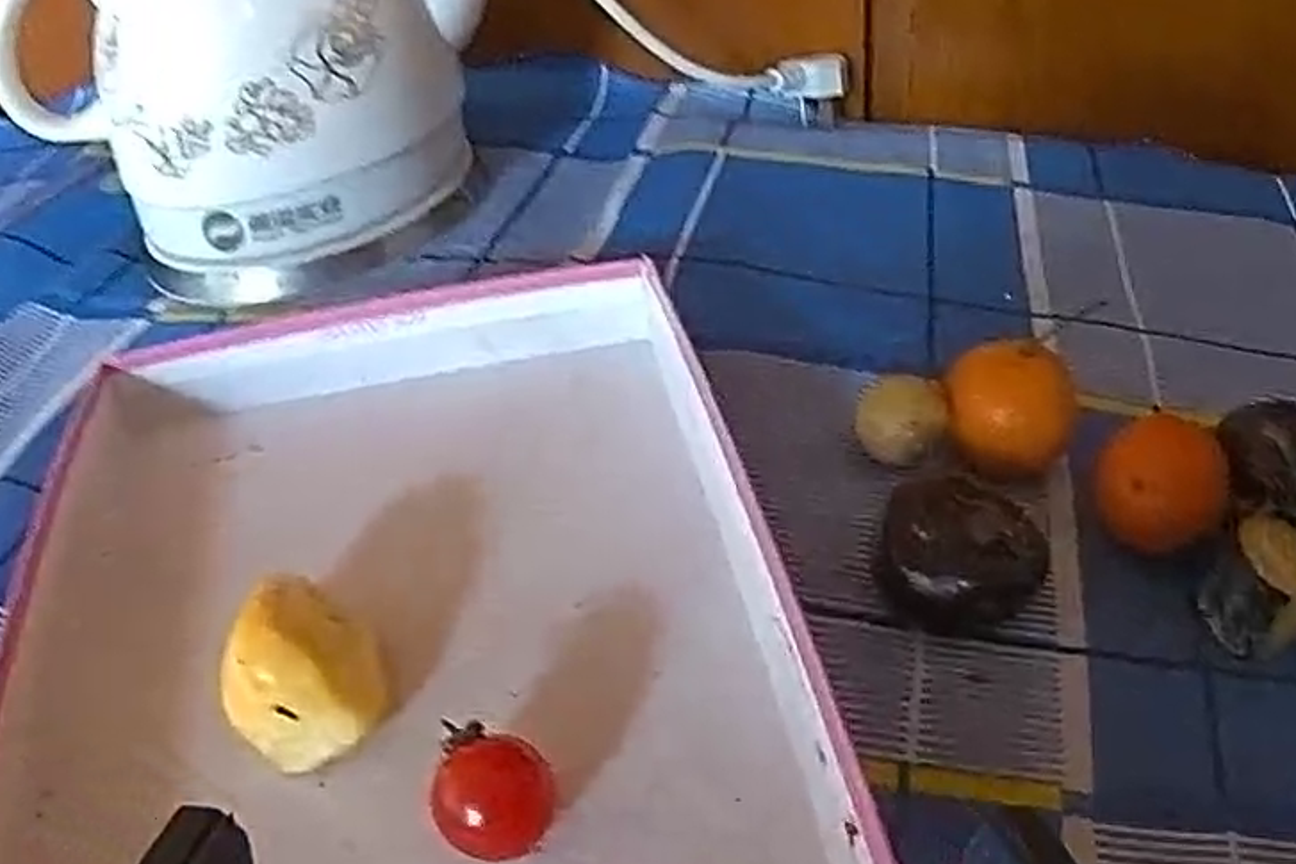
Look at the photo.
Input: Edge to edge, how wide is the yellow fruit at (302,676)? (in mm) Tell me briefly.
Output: roughly 39 mm
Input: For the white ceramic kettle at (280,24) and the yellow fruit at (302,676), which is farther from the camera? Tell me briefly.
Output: The white ceramic kettle, I'd say.
